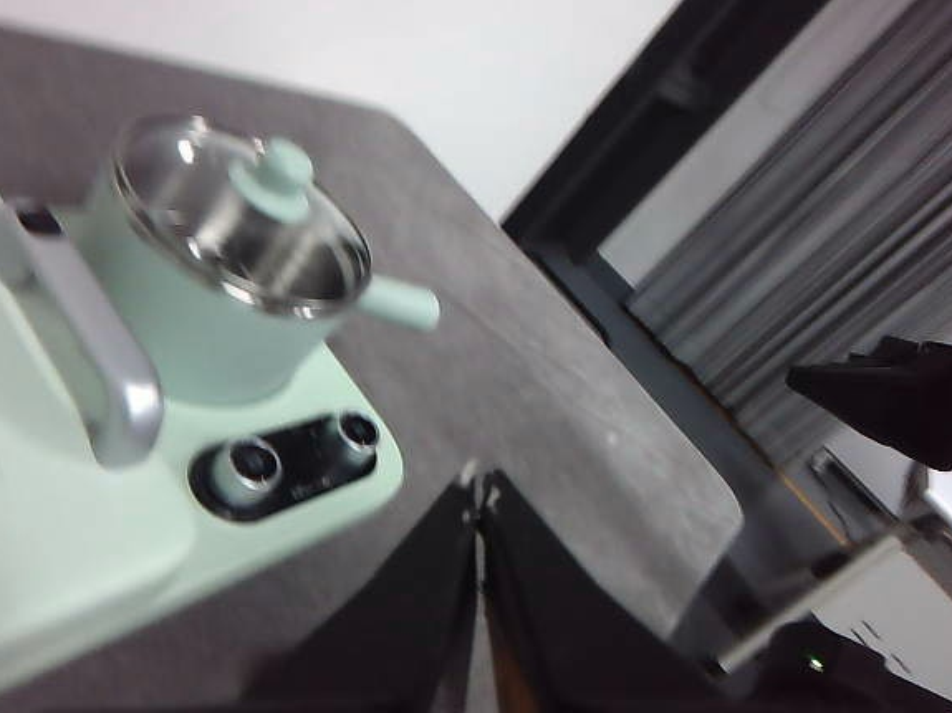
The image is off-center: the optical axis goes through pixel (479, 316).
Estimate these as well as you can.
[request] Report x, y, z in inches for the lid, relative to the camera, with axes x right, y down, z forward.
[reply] (-5.3, -2.4, 16.2)
